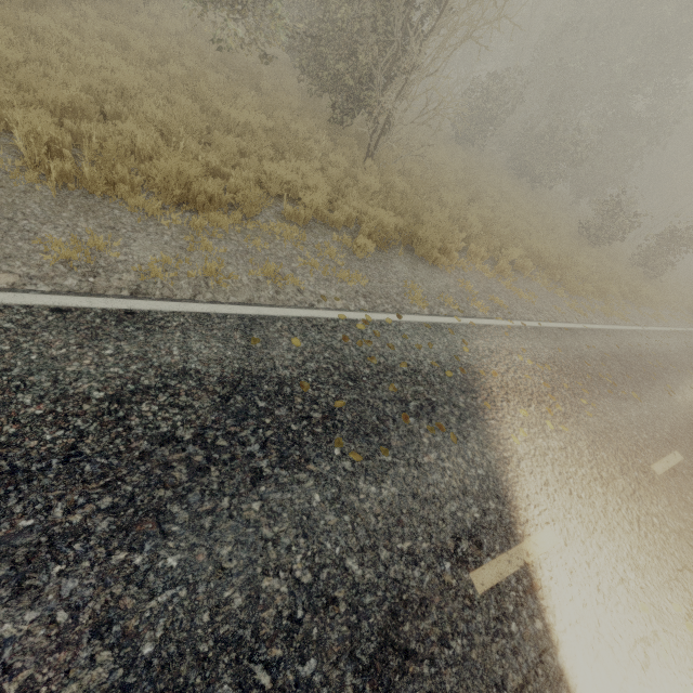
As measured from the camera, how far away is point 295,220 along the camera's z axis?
6.93 metres

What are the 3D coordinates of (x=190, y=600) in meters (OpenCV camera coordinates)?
(-1.04, 1.68, 2.29)

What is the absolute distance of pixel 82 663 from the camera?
1.93m

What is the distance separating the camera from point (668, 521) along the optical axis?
205 inches

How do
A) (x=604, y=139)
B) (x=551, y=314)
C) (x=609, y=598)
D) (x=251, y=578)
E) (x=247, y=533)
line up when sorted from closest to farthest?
(x=251, y=578)
(x=247, y=533)
(x=609, y=598)
(x=551, y=314)
(x=604, y=139)

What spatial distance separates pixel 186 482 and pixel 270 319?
2.30 meters

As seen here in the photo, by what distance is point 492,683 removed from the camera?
274 centimetres

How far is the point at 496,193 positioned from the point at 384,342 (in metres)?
15.2

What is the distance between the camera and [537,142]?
23234 mm

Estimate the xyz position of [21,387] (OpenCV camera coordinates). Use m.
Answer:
(-2.58, 0.32, 2.75)

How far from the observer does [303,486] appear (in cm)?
314

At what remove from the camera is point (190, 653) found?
213 cm

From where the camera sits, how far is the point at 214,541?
8.44ft

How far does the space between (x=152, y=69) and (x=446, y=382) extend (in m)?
10.9

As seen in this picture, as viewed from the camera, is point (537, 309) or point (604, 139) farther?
point (604, 139)

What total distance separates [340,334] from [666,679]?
16.4ft

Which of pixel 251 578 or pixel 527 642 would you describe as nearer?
pixel 251 578

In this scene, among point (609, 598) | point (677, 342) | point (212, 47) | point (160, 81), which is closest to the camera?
point (609, 598)

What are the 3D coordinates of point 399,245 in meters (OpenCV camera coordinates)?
(1.28, -2.47, 8.45)

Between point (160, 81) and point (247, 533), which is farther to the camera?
point (160, 81)

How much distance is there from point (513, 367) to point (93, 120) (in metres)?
8.45

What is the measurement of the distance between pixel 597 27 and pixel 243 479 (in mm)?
31565

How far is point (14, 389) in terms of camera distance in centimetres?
271
